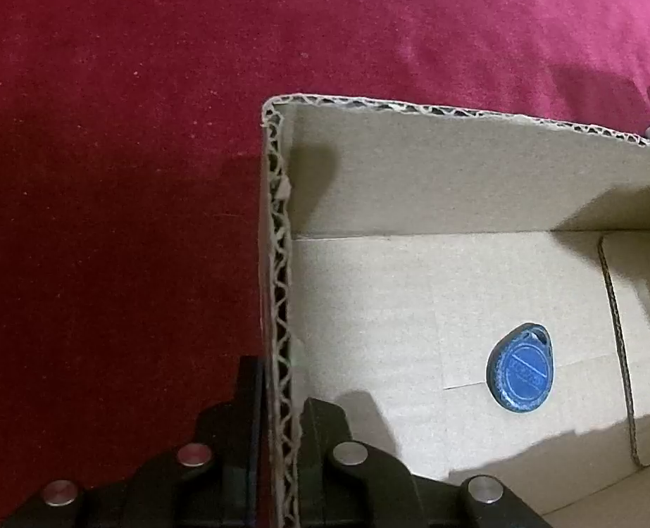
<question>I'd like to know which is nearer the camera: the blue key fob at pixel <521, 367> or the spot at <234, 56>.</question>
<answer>The blue key fob at pixel <521, 367></answer>
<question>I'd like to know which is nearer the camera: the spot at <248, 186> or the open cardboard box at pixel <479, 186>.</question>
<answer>The open cardboard box at pixel <479, 186></answer>
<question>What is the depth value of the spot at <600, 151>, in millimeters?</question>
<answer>105 mm</answer>
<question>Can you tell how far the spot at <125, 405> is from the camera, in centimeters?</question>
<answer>12.1 cm</answer>
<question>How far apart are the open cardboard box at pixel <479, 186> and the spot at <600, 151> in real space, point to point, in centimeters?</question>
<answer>4.0 cm</answer>
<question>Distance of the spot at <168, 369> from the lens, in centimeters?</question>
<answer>12.8 cm</answer>
